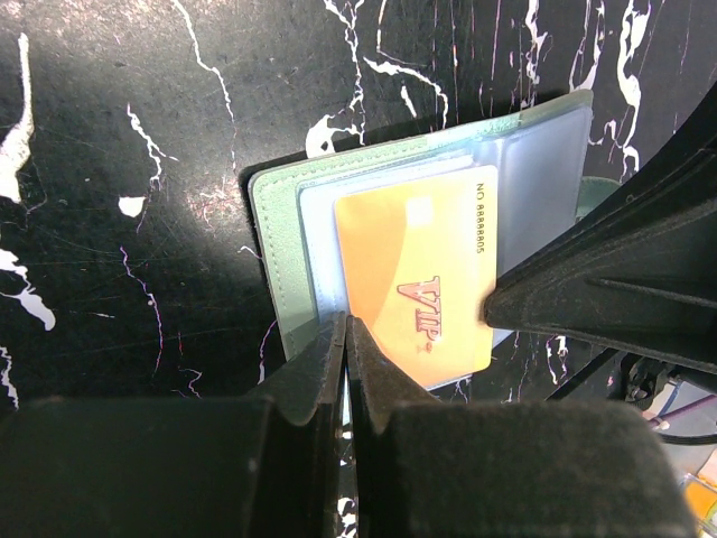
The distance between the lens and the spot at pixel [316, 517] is 6 centimeters.
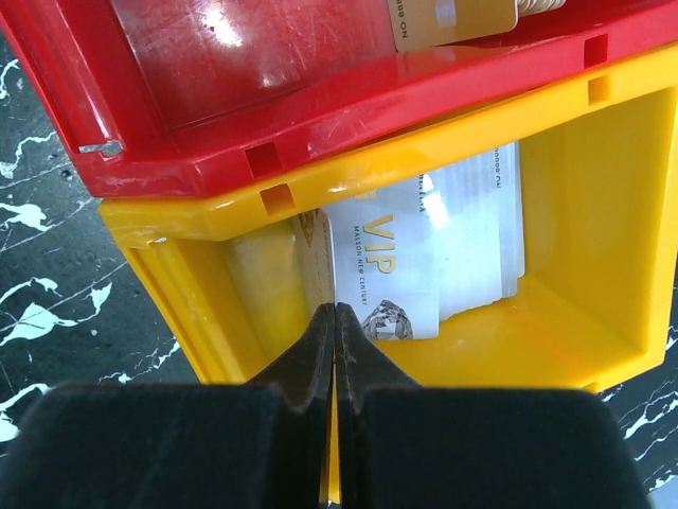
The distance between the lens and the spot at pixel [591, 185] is 16 centimeters.
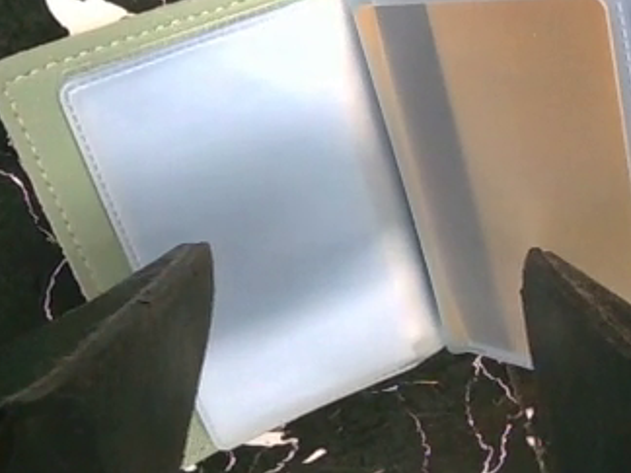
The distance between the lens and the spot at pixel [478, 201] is 16 centimeters.
